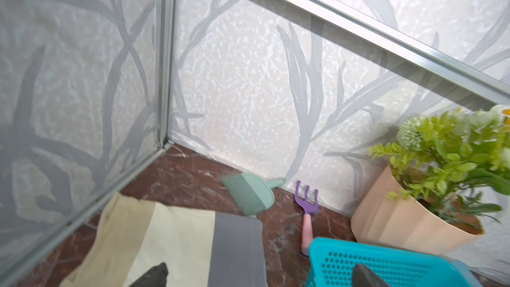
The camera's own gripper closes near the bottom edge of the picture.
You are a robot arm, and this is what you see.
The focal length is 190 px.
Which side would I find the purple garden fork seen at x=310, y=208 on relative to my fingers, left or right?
right
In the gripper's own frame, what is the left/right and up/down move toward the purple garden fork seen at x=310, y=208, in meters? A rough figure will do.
right 0.14 / down 0.24
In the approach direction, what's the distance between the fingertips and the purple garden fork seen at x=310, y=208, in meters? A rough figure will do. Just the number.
0.35
